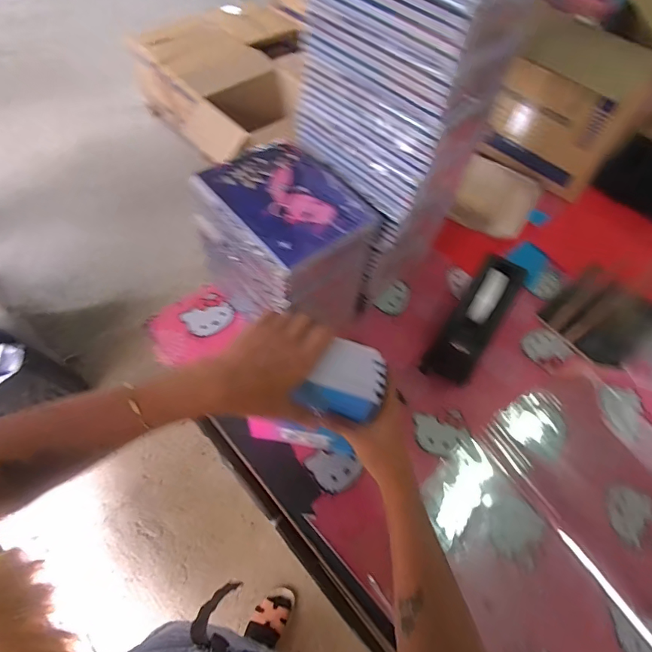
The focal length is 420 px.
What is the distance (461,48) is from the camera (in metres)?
0.385

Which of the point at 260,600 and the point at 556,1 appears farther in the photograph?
the point at 260,600

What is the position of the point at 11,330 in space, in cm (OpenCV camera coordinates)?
(-94.2, 1.5, 126.0)

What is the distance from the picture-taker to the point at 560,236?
847 millimetres

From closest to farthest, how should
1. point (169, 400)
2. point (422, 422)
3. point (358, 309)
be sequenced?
point (169, 400)
point (422, 422)
point (358, 309)

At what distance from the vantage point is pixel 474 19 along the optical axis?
1.198 feet

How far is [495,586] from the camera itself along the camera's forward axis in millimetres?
522

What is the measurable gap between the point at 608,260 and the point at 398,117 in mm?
567

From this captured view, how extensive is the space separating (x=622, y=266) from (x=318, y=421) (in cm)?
67.9

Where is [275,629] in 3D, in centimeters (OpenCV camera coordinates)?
(-13.9, 84.2, 116.5)

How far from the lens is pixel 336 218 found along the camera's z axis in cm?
52.1

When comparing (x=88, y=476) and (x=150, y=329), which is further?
(x=88, y=476)

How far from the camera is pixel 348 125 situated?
0.532 meters

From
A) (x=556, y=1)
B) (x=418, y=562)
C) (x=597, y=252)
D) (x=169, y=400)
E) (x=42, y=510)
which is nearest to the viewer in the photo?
(x=169, y=400)

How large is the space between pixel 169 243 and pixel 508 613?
1.648 m

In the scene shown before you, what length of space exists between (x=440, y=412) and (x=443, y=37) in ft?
1.546

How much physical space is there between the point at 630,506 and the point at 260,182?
67.4 centimetres

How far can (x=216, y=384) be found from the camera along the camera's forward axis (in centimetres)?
37.7

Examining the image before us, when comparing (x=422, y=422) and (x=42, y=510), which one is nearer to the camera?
(x=422, y=422)

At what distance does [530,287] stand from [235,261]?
0.535 m

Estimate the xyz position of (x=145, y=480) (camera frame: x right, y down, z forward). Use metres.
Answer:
(-0.602, 0.517, 1.404)

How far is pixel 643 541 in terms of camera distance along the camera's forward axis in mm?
566

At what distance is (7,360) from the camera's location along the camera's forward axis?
4.096 feet
